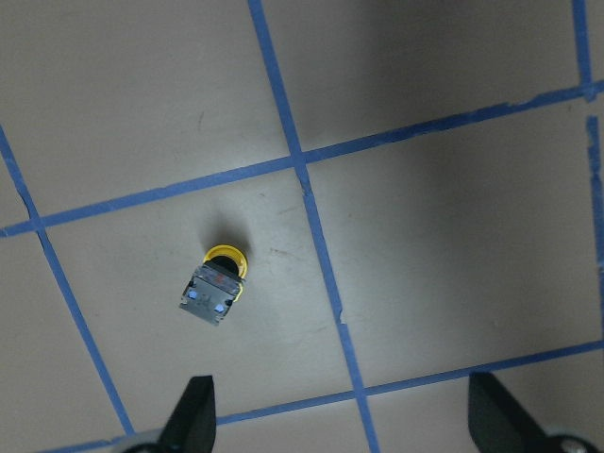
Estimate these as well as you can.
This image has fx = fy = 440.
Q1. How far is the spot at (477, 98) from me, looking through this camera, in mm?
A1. 353 mm

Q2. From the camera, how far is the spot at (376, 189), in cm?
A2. 37.6 cm

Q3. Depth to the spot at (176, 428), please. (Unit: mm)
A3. 115 mm

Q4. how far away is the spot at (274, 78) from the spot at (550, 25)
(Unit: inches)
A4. 8.6 in

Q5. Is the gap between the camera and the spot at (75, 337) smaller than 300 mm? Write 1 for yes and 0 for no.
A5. 0

